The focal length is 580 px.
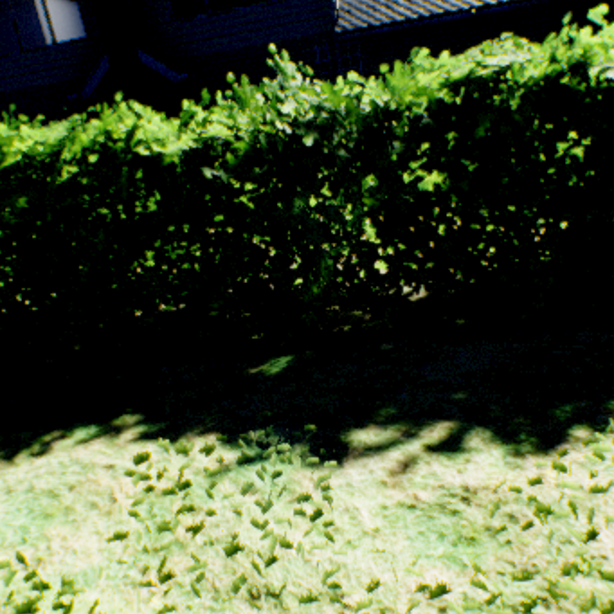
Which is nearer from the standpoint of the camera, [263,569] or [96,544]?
[263,569]

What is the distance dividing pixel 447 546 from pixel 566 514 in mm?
647

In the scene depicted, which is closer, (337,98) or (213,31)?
(337,98)

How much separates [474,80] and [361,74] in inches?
394

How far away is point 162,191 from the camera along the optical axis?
5573 millimetres

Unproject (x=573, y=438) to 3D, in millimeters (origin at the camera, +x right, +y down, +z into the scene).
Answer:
(1662, 826, 3550)

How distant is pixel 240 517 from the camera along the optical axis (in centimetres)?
344

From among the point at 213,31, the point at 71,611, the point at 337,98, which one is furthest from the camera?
the point at 213,31

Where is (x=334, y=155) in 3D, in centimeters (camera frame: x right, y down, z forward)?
(23, -126, 492)

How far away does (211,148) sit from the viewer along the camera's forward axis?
17.1ft

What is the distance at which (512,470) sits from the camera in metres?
3.38

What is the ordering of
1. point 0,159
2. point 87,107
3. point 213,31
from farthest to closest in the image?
point 87,107
point 213,31
point 0,159

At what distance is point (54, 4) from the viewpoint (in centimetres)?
2008

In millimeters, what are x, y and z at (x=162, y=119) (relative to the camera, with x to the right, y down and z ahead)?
(-1318, -1703, 5363)

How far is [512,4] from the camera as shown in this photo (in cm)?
1258

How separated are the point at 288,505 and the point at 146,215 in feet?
10.7

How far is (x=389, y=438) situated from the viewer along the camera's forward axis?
3.93 m

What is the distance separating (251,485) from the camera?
363 centimetres

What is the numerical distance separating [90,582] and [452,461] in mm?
2213

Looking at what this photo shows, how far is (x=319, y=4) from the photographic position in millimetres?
13562

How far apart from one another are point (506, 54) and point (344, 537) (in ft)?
12.5

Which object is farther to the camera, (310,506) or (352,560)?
(310,506)

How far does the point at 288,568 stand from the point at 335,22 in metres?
13.1
